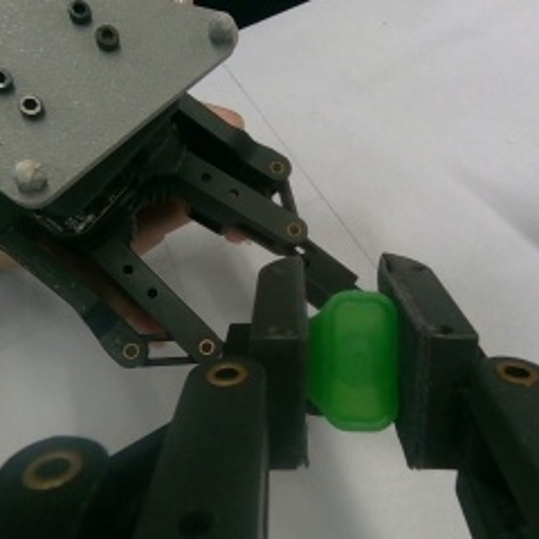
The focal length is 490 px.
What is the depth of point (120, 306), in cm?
15.4
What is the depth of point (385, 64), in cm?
35.2
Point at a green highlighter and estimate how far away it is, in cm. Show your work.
Position in the image: (353, 329)
Edges: (352, 293), (352, 430)
Size in pixels = 430 - 293 = 137 px
Physical size ~ 2.5 cm
Distance from the camera = focal length * physical size / size in pixels = 490 * 2.5 / 137 = 8.9 cm
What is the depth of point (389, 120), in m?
0.310
